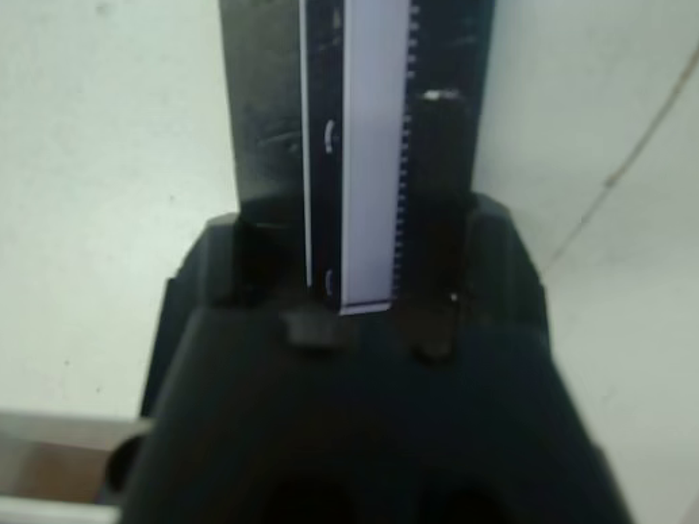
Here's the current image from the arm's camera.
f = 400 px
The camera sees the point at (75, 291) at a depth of 0.14 metres.
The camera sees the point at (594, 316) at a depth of 0.13 metres.
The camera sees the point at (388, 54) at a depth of 0.08 metres.
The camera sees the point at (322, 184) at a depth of 0.09 metres.
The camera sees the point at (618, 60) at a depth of 0.10 metres.
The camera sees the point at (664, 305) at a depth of 0.13 metres.
